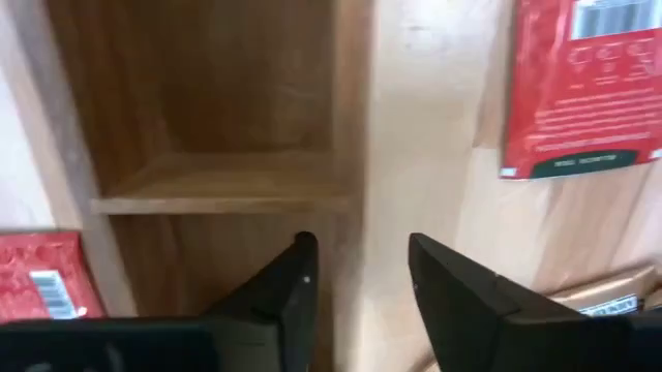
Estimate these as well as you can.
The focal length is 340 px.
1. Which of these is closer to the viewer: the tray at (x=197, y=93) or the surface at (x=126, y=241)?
The tray at (x=197, y=93)
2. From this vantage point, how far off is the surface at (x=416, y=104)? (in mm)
Approximately 127 mm
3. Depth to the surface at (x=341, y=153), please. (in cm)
Approximately 13.1 cm
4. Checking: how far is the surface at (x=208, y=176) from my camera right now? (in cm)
Approximately 13.0 cm
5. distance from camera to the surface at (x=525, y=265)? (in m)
Approximately 0.157 m
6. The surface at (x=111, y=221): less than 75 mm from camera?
Nope
